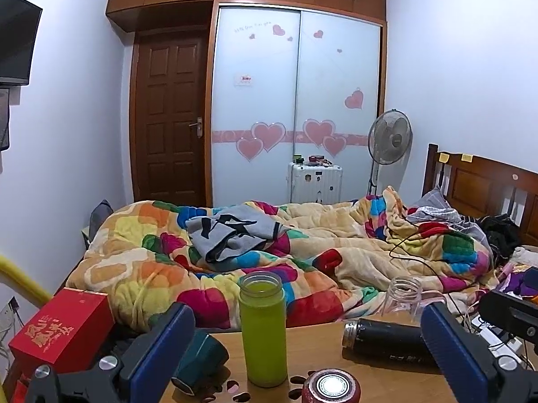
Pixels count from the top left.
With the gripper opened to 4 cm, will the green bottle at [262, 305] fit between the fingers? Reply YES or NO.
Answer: NO
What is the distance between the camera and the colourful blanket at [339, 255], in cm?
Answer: 87.9
